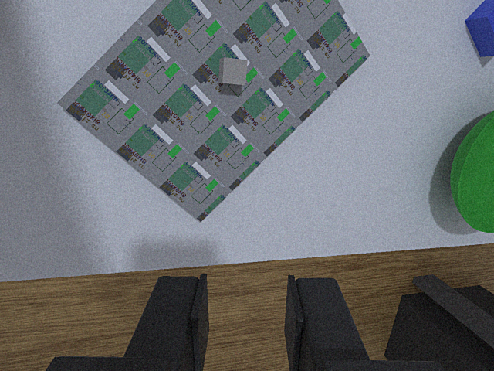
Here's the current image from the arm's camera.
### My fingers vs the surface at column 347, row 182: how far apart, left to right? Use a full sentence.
To be in line with the surface at column 347, row 182, the fingertips should slide 11.9 centimeters to the right.

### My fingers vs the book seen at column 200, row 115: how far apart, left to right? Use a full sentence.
To be in line with the book seen at column 200, row 115, the fingertips should slide 4.5 centimeters to the left.

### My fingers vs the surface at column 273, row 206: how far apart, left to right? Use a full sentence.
To be in line with the surface at column 273, row 206, the fingertips should slide 2.9 centimeters to the right.

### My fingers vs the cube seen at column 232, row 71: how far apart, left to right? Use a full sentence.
To be in line with the cube seen at column 232, row 71, the fingertips should slide 1.4 centimeters to the left.

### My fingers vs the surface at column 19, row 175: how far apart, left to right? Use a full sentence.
To be in line with the surface at column 19, row 175, the fingertips should slide 20.3 centimeters to the left.

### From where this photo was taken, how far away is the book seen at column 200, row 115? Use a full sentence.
Looking through the camera, the book seen at column 200, row 115 is about 27.4 centimeters away.

